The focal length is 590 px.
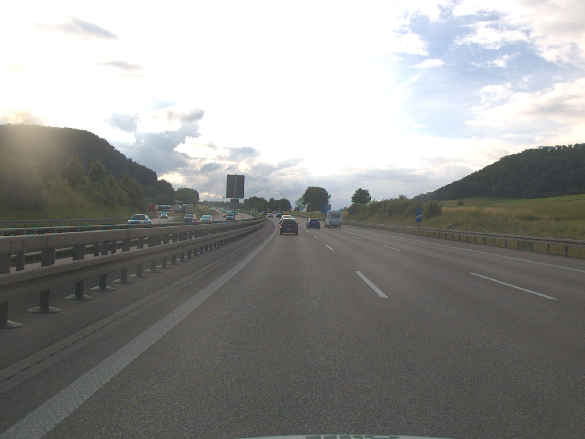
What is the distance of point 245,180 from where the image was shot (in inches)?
1690

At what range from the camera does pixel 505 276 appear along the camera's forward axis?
15.9m

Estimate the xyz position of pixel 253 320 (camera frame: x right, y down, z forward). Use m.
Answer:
(-0.58, 1.43, 8.84)

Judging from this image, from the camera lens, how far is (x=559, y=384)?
5.44m

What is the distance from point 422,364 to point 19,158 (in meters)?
81.3

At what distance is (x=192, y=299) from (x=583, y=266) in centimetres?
1415

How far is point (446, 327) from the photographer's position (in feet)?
27.3

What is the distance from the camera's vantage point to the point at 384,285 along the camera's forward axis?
13485 millimetres

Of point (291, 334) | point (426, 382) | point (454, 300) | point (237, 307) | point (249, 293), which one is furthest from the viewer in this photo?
point (249, 293)

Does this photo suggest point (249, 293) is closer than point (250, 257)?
Yes

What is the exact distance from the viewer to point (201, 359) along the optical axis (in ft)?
20.8

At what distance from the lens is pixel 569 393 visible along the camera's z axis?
5146 millimetres

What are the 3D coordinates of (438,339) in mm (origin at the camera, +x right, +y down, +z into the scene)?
(1888, 1484, 7572)

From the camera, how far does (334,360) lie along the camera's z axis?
6334 mm

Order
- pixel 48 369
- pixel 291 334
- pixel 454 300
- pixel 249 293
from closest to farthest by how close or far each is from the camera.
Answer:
pixel 48 369, pixel 291 334, pixel 454 300, pixel 249 293

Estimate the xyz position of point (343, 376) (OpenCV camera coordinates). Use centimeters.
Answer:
(50, 147, 576)

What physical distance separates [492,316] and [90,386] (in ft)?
21.1

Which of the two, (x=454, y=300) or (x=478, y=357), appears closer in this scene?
(x=478, y=357)

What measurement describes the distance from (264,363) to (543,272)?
13.4 meters

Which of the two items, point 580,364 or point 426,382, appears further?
point 580,364

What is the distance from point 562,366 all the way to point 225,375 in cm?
351

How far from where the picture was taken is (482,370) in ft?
19.6

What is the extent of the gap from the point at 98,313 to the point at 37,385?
376 centimetres
